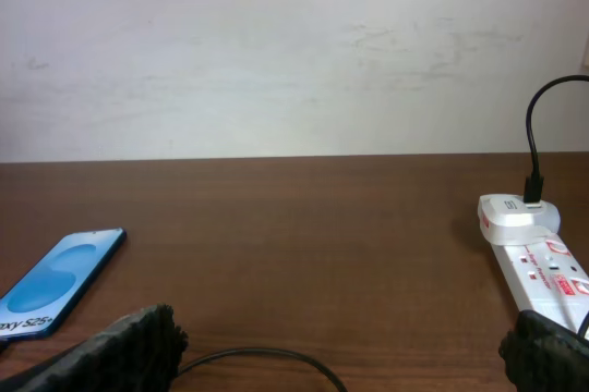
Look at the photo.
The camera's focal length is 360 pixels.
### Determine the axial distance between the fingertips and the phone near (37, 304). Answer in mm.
approx. 188 millimetres

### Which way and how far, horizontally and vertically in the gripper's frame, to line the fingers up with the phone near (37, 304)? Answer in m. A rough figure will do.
0.30 metres left; 0.16 metres down

